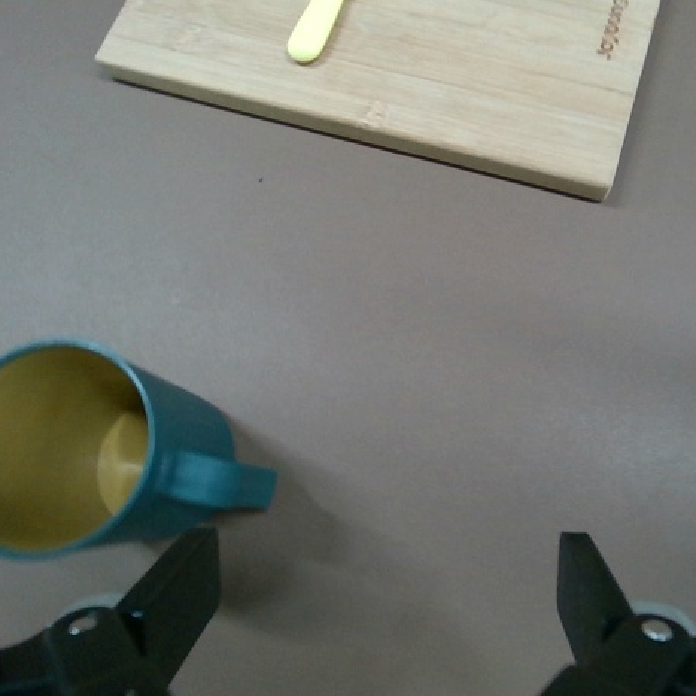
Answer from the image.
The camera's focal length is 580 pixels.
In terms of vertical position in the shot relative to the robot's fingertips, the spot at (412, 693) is further down.
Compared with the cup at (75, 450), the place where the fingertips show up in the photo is lower.
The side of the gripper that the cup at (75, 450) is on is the left.
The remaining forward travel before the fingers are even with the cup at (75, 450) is 11.9 cm.
